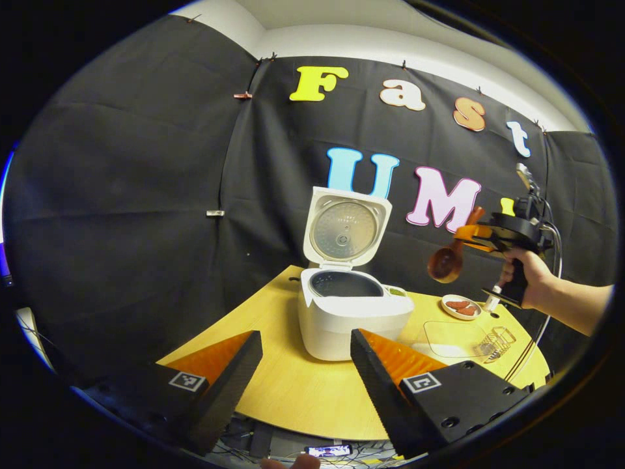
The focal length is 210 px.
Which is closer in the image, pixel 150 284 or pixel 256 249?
pixel 150 284

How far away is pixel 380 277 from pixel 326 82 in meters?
1.18

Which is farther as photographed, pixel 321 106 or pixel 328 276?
pixel 321 106

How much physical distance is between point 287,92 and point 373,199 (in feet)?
2.89

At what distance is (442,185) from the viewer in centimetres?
80.4

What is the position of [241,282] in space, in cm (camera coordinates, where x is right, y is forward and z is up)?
(-37.9, 103.6, -28.9)

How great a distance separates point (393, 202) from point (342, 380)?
81.4cm

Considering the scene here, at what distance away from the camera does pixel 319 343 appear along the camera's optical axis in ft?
1.18

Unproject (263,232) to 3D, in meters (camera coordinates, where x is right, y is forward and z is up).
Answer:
(-0.240, 1.008, 0.010)

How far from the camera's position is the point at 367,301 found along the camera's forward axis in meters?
0.38

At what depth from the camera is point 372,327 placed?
346 millimetres

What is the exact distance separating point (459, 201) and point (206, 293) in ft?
4.42

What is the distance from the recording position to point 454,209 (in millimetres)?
797

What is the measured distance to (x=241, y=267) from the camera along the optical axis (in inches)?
40.79

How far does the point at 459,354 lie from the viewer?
1.239 feet

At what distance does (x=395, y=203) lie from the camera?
2.904ft

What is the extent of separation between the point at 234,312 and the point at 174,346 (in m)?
0.60

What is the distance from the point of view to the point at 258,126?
91.4 centimetres

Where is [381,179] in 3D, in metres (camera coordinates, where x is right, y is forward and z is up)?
(0.318, 0.885, 0.286)

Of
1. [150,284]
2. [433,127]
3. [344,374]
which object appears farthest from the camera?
[433,127]

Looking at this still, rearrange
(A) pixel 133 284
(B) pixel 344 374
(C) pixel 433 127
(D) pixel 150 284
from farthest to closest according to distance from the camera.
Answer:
(C) pixel 433 127
(D) pixel 150 284
(A) pixel 133 284
(B) pixel 344 374

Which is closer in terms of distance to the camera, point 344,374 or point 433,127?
point 344,374

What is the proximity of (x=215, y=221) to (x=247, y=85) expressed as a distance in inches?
35.98
